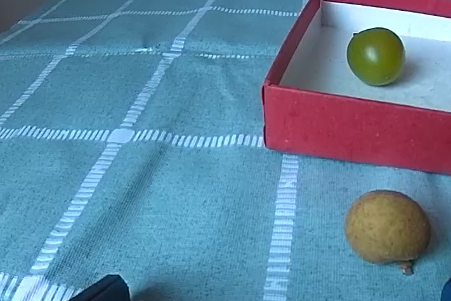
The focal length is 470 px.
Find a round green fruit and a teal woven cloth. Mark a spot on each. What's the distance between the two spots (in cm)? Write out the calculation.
Round green fruit: pixel (375, 52), depth ≈ 26.2 cm
Teal woven cloth: pixel (94, 144), depth ≈ 23.2 cm
Gap across the image ≈ 16.0 cm
Depth gap = 26.2 - 23.2 = 3.0 cm
Distance = √(gap across the image² + depth gap²) = √(16.0² + 3.0²) = 16.3 cm
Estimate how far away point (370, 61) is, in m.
0.263
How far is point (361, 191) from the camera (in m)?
0.206
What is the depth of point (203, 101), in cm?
26.8
